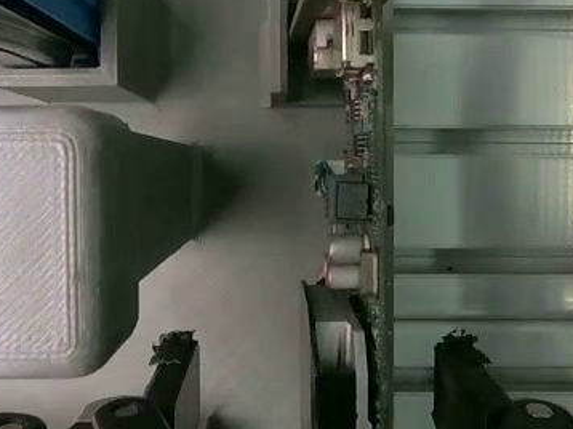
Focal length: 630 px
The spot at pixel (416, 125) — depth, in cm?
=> 20.6 cm.
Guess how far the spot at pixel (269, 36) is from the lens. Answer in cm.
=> 16.2 cm.
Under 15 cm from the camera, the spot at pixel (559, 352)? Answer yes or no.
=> No.
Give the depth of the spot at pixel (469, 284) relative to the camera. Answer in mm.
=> 211 mm.
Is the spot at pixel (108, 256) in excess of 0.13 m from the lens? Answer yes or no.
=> No.
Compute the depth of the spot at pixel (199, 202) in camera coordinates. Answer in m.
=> 0.203 m.
